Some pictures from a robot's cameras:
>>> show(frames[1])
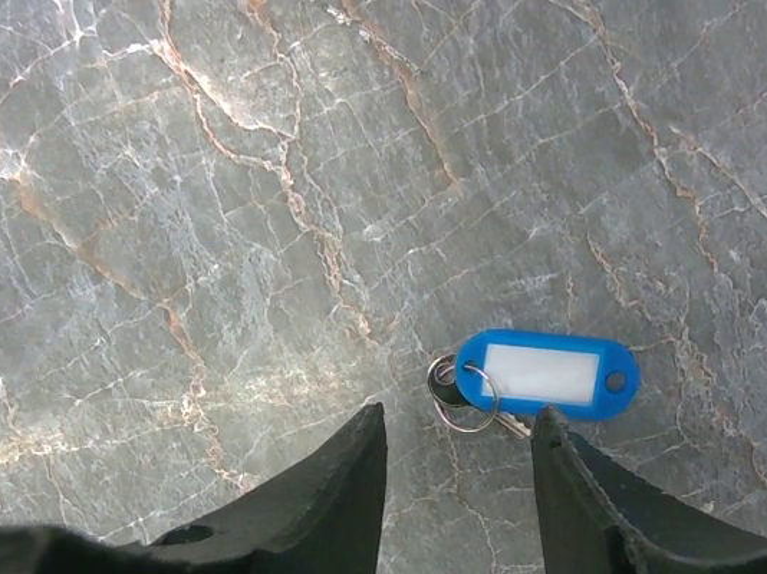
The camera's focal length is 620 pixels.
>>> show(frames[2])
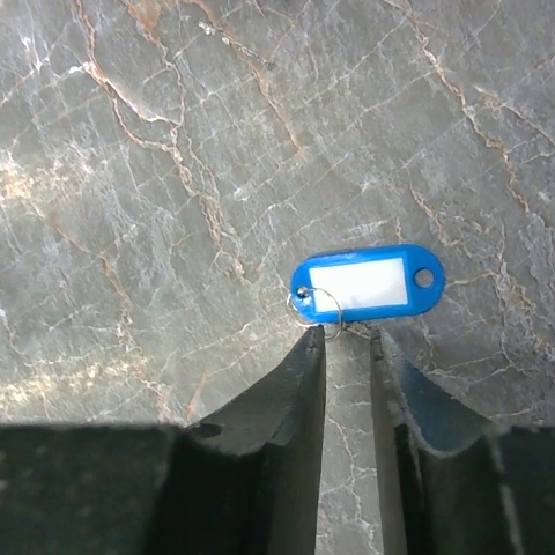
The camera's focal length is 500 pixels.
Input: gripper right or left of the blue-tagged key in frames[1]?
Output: Left.
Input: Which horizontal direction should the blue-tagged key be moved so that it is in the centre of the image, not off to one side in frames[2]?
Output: Left.
